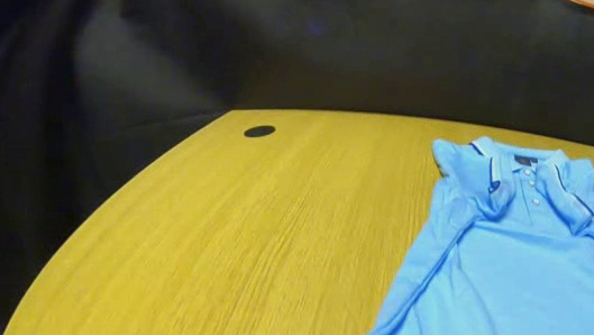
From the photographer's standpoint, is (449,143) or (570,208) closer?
(570,208)

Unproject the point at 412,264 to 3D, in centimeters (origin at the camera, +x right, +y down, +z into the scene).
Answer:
(9.3, 8.9, 26.9)

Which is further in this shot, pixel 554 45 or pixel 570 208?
pixel 554 45

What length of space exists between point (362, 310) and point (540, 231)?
0.20 m

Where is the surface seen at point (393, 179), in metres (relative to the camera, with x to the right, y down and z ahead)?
(0.118, 0.016, 0.431)

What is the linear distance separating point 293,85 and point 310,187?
1.092 ft

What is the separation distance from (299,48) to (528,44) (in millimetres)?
399

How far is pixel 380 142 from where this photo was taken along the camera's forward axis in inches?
21.51

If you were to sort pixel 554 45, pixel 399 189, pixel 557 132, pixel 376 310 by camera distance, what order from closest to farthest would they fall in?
pixel 376 310, pixel 399 189, pixel 554 45, pixel 557 132

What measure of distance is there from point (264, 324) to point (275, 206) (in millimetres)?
172

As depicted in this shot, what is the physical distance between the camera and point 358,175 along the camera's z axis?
0.44 m

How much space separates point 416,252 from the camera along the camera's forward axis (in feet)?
0.92

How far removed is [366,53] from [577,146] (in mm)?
447

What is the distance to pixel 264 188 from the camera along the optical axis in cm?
43.9

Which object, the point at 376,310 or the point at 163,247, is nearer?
the point at 376,310

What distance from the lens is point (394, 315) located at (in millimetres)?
226

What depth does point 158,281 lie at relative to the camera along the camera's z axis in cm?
30.8

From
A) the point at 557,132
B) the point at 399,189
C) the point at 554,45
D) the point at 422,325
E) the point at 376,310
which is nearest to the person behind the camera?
the point at 422,325

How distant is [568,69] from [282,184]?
53.2cm

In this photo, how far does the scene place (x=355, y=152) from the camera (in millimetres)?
517

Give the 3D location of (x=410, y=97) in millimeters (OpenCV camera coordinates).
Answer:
(195, -152, 637)

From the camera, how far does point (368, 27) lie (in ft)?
1.94

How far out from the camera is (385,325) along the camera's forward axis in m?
0.22
